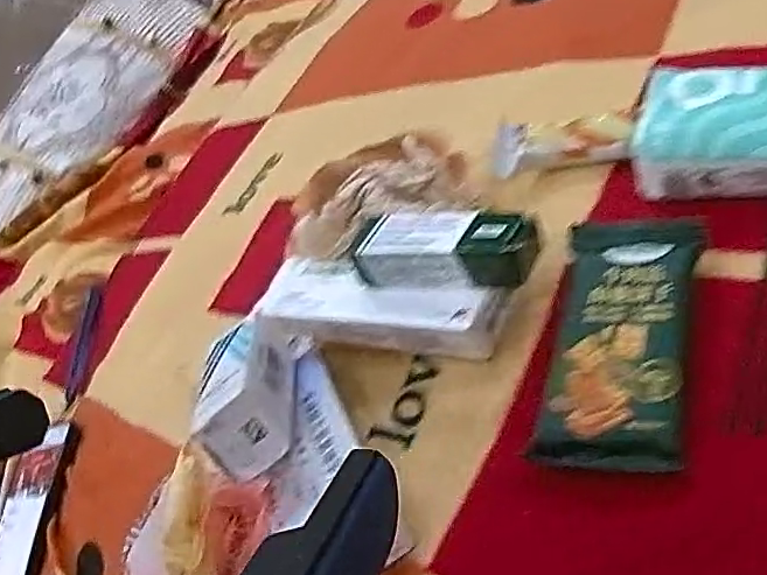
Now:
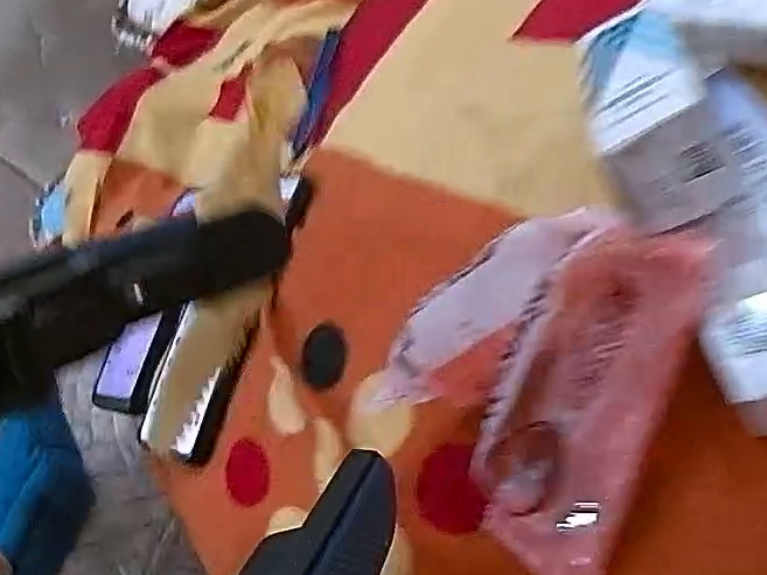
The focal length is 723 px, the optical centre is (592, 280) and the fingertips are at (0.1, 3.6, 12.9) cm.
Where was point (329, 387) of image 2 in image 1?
out of view
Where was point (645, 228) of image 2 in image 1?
[236, 478]
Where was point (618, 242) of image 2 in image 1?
[225, 485]
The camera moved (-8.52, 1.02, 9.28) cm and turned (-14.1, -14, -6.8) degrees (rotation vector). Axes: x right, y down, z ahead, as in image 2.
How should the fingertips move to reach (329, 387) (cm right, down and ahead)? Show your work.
Same point in image 1: out of view, so can't triangulate
Estimated depth ≈ 26.4 cm
Right of the camera ≈ -10.2 cm
Down from the camera ≈ 4.1 cm
Offset = (right, down, depth) - fingertips = (-10.2, 4.1, 26.4) - (0.1, 3.6, 12.9) = (-10.3, 0.5, 13.5) cm
Between the fingers? no
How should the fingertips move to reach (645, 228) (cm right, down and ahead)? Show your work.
Same point in image 1: (236, 478)
Lens distortion: too large to triangulate
Estimated depth ≈ 17.0 cm
Right of the camera = (x - centre x) * depth / focal length = (645 - 592) * 17.0 / 723 = 1.2 cm
Down from the camera = (y - centre y) * depth / focal length = (228 - 280) * 17.0 / 723 = -1.2 cm
Offset = (right, down, depth) - fingertips = (1.2, -1.2, 17.0) - (0.1, 3.6, 12.9) = (1.1, -4.8, 4.1) cm
Between the fingers? no
